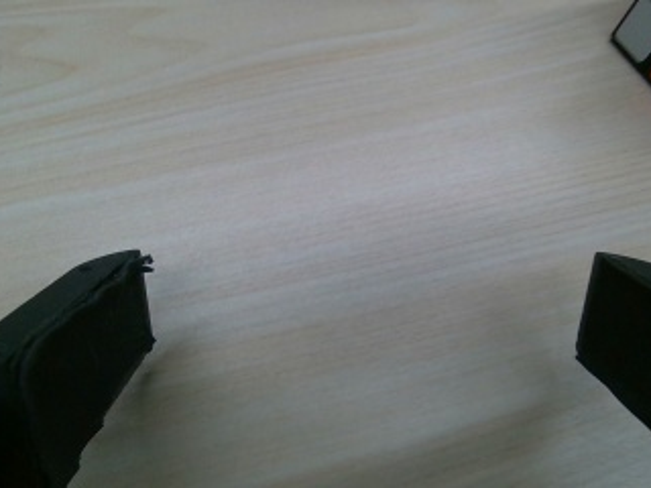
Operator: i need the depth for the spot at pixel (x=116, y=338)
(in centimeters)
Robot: 7.4 cm
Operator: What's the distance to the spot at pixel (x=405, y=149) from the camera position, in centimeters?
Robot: 12.8 cm
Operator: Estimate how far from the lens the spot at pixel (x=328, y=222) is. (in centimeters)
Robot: 11.6 cm
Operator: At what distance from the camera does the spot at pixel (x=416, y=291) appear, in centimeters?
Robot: 10.8 cm
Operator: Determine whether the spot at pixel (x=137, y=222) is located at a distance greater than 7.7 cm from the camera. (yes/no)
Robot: yes
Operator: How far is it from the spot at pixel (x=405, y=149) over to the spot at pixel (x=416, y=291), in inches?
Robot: 1.7 in
